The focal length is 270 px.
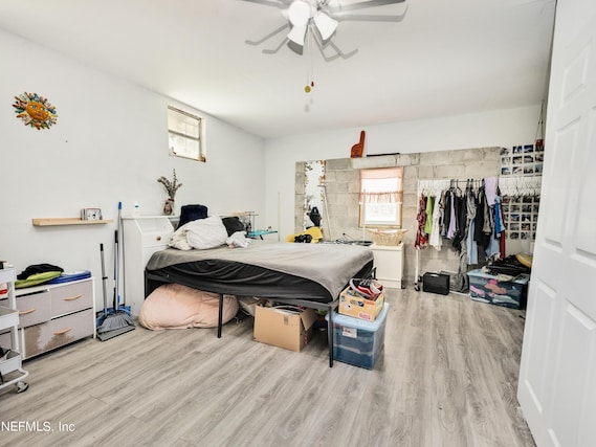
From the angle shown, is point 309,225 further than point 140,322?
Yes

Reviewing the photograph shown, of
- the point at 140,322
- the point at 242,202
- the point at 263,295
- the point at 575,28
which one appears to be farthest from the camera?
the point at 242,202

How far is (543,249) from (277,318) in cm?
197

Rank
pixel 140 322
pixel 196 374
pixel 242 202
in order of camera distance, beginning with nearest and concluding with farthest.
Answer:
pixel 196 374, pixel 140 322, pixel 242 202

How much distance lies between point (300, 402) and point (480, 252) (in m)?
3.79

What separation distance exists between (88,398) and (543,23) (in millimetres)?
4291

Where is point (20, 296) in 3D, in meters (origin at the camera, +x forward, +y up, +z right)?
(2.04, -0.57, -2.16)

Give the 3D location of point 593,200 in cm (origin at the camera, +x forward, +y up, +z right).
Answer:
(111, 9, 121)

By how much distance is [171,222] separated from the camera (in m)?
3.70

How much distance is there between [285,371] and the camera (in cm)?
208

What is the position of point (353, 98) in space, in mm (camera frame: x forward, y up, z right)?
(3616, 1687, 747)

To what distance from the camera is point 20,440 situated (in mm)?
1415

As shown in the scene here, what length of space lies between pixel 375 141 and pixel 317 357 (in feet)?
12.6

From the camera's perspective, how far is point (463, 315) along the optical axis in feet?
10.7

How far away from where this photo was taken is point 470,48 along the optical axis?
246cm

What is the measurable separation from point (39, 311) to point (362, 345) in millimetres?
2641

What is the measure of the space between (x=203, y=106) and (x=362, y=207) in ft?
10.4

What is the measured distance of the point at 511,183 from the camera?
393cm

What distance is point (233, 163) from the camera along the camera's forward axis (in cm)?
488

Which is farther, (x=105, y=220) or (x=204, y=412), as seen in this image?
(x=105, y=220)

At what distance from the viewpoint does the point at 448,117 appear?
4.32 meters

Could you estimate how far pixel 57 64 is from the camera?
8.28ft

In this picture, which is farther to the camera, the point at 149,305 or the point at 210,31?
the point at 149,305
